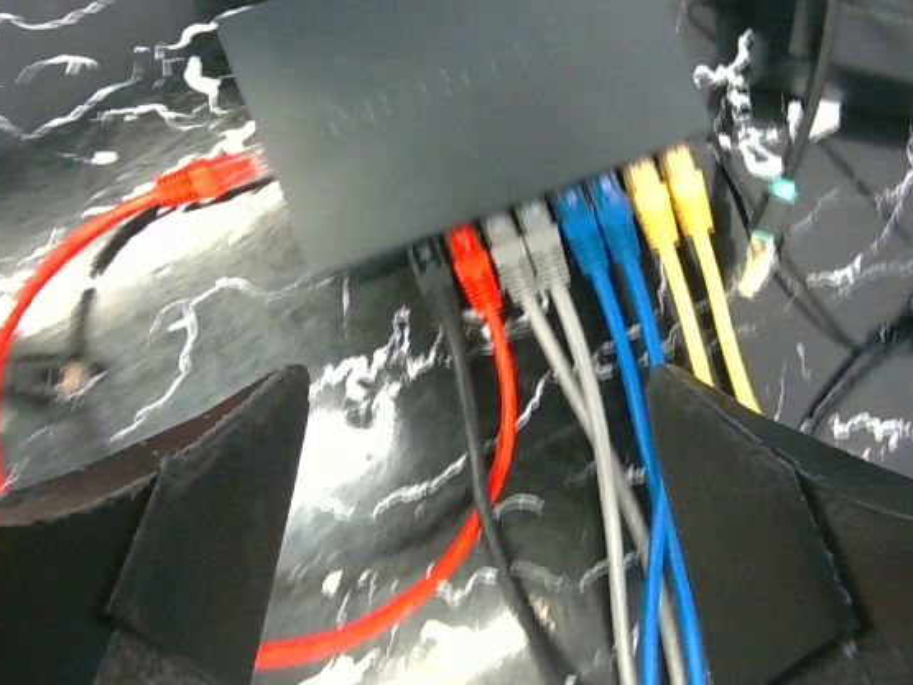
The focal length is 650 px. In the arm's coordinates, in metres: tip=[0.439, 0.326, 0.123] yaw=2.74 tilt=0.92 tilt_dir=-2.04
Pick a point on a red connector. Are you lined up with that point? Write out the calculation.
Red connector: at (472, 265)
Spot straight below the gripper: (458, 360)
Error right in the picture ~ 0.005 m
Error up in the picture ~ 0.035 m
Picture right, in the arm's axes = (cos(yaw), sin(yaw)) = (cos(2.74), sin(2.74)) = (-0.920, 0.391)
Picture up, in the arm's axes = (-sin(yaw), cos(yaw)) = (-0.391, -0.920)
Move = error right * picture right + error up * picture up = 0.005 * (-0.920, 0.391) + 0.035 * (-0.391, -0.920) = (-0.018, -0.030) m
Target = tip + move = (0.439, 0.326) + (-0.018, -0.030) = (0.421, 0.296) m
Length of the move = sqrt((-0.018)**2 + (-0.030)**2) = 0.035 m
Lined up (within 0.02 m)? 0.035 >= 0.02, so no
